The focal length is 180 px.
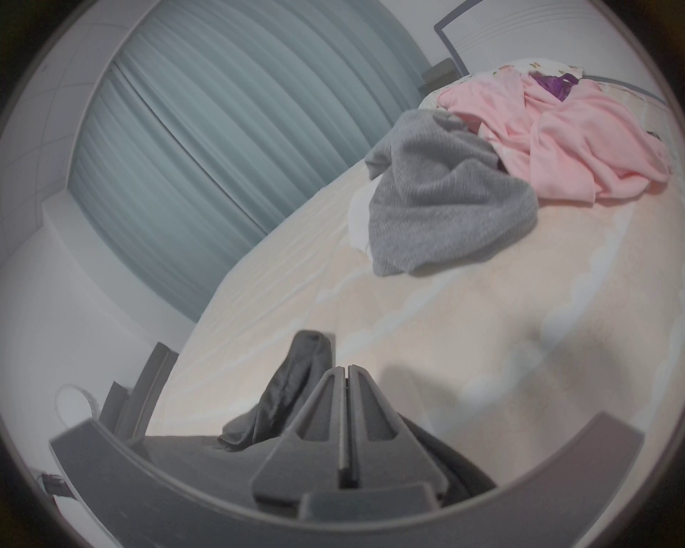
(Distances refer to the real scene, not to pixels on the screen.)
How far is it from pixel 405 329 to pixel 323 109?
4.432 ft

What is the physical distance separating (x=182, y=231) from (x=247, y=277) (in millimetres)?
1362

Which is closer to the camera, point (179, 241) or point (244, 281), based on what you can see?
point (244, 281)

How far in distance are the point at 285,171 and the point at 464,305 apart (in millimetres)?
1333

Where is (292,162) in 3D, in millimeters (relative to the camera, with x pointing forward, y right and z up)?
(1099, -336, 747)

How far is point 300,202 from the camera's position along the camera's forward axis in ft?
4.108

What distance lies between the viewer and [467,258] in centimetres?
12.5

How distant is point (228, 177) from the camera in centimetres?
110.4

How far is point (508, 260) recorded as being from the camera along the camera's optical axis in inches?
4.00

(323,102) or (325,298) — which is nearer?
(325,298)

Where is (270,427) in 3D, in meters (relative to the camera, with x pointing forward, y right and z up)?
(0.107, -0.053, -0.113)

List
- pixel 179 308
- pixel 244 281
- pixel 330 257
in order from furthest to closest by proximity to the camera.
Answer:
pixel 179 308
pixel 244 281
pixel 330 257

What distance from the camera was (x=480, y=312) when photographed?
0.096 meters

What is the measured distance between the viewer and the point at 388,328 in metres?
0.132

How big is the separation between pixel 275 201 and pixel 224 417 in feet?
4.326

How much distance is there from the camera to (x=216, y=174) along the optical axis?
1.079m

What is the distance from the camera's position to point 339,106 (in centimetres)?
92.2

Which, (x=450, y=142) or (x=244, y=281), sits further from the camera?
(x=244, y=281)

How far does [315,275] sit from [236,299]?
1.211 feet

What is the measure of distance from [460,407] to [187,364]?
720mm

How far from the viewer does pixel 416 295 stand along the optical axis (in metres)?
0.135

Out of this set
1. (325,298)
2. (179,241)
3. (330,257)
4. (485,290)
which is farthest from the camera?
(179,241)

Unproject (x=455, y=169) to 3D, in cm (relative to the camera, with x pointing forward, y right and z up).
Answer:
(11.5, 8.4, 7.8)
